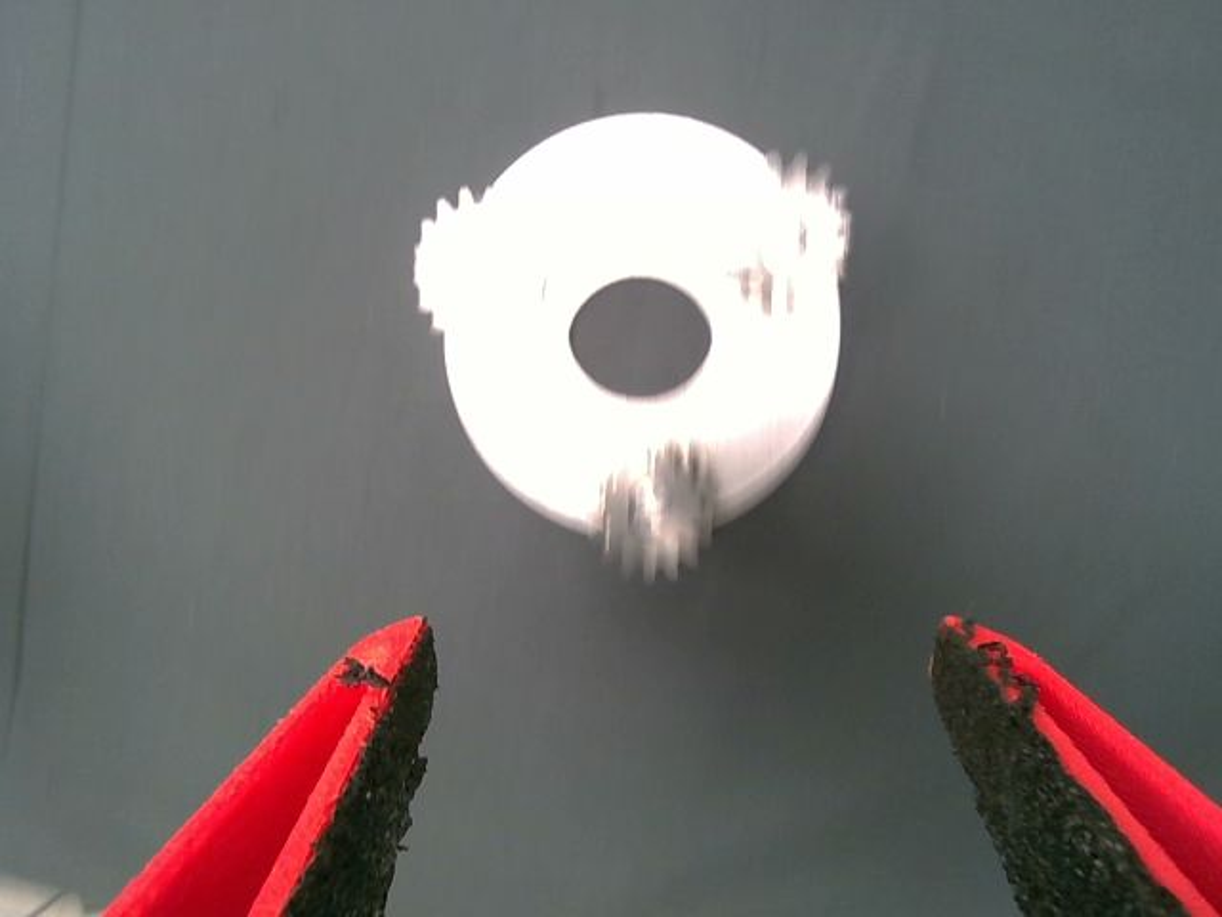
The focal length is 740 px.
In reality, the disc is 15.0 cm wide.
